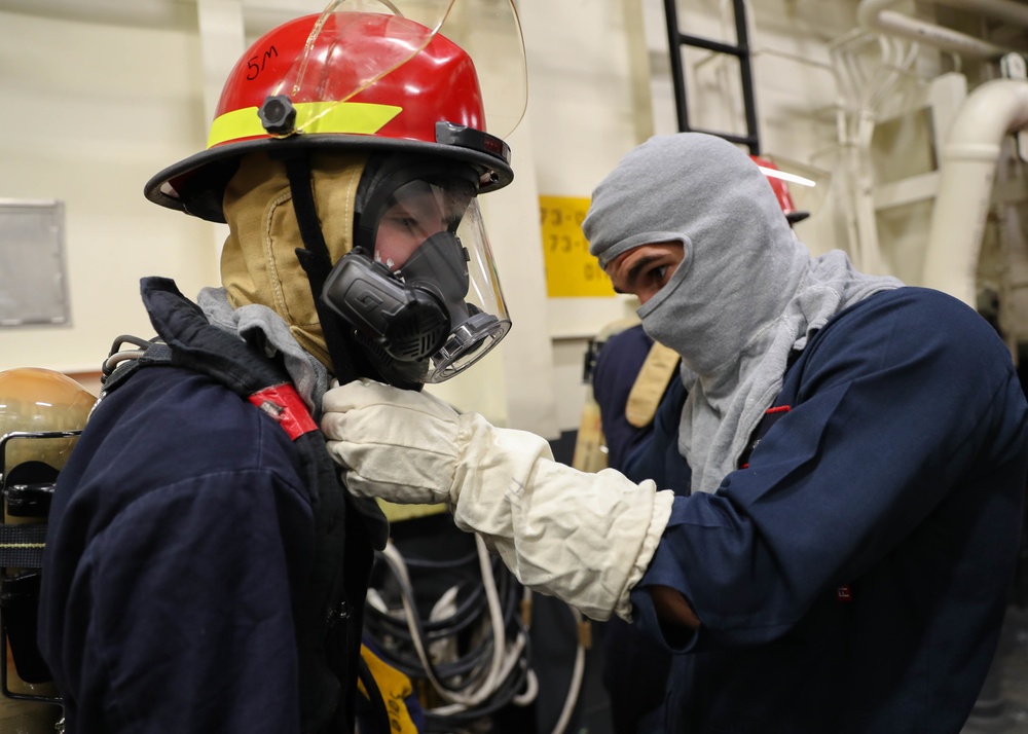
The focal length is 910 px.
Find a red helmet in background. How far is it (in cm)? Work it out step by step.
Pixel: (780, 190)
Edges: (759, 155), (799, 221)
Size in pixels = sqrt((799 - 759)^2 + (221 - 155)^2) = 77 px
True size: about 14.9 cm
Depth = focal length * true size / size in pixels = 910 * 14.9 / 77 = 176.1 cm
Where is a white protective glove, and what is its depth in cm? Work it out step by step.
Pixel: (501, 491)
Edges: (325, 405), (649, 562)
Size in pixels = sqrt((649 - 325)^2 + (562 - 405)^2) = 360 px
True size: about 32.8 cm
Depth = focal length * true size / size in pixels = 910 * 32.8 / 360 = 82.9 cm
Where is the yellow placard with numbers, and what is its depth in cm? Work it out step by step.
Pixel: (568, 250)
Edges: (554, 196), (582, 296)
Size in pixels = sqrt((582 - 554)^2 + (296 - 196)^2) = 104 px
True size: about 25.7 cm
Depth = focal length * true size / size in pixels = 910 * 25.7 / 104 = 224.9 cm
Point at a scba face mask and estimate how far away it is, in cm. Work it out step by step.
Pixel: (420, 276)
Edges: (412, 171), (429, 382)
Size in pixels = sqrt((429 - 412)^2 + (382 - 171)^2) = 212 px
True size: about 19.7 cm
Depth = focal length * true size / size in pixels = 910 * 19.7 / 212 = 84.6 cm
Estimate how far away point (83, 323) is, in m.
1.667
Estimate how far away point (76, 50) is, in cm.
167.5
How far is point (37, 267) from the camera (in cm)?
162.1
